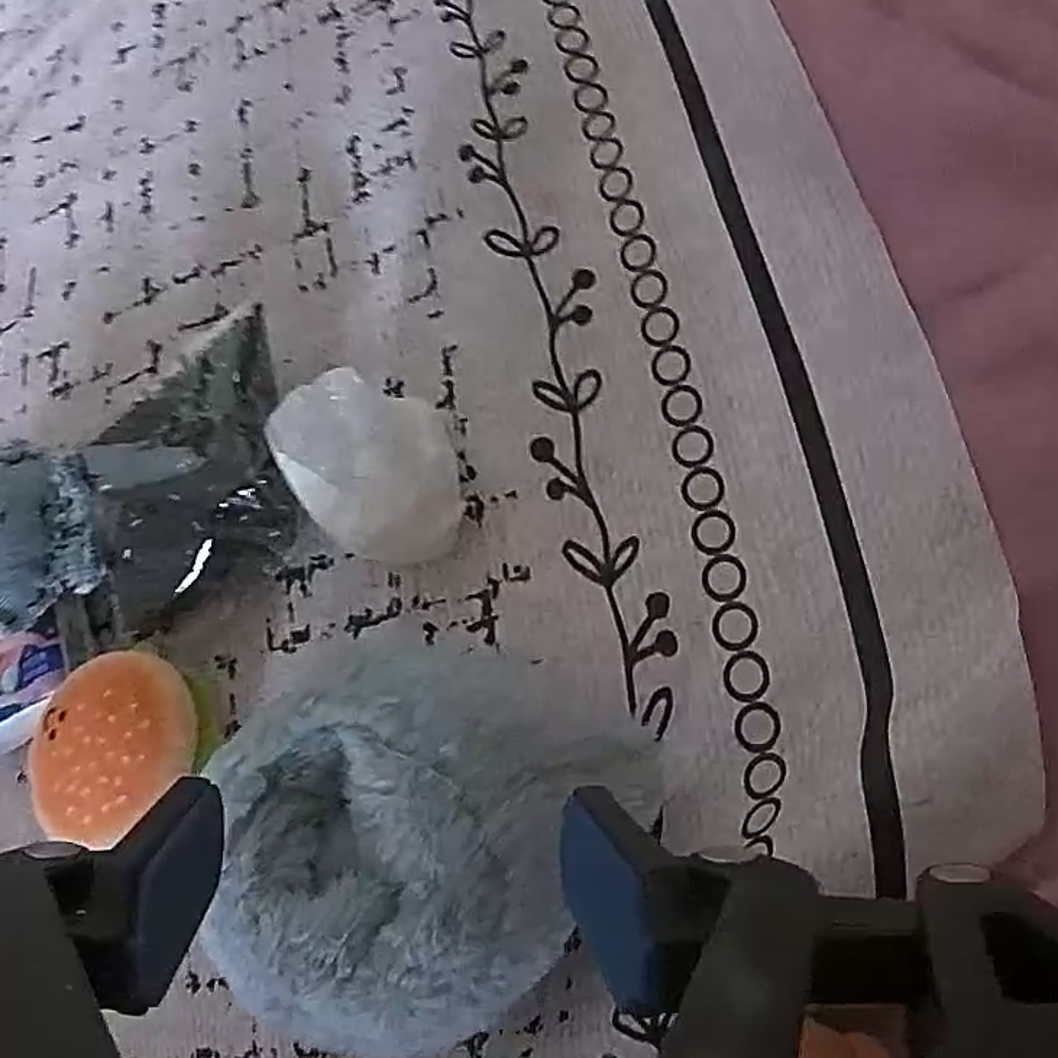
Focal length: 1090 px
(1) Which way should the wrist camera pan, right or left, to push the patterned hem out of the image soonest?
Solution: left
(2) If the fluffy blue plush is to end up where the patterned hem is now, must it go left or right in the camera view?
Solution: right
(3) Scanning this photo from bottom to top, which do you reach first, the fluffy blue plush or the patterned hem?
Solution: the fluffy blue plush
